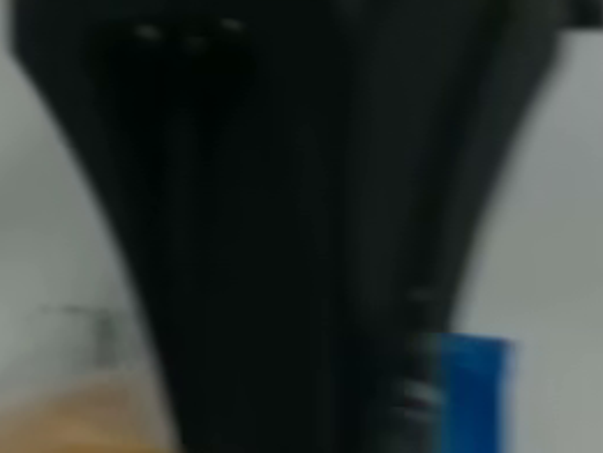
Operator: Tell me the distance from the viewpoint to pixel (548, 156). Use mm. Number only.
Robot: 301
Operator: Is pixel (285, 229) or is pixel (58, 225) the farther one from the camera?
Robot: pixel (58, 225)
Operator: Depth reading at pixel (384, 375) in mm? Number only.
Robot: 175
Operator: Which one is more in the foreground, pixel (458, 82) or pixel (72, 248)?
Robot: pixel (458, 82)
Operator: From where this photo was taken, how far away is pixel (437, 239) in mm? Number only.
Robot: 177
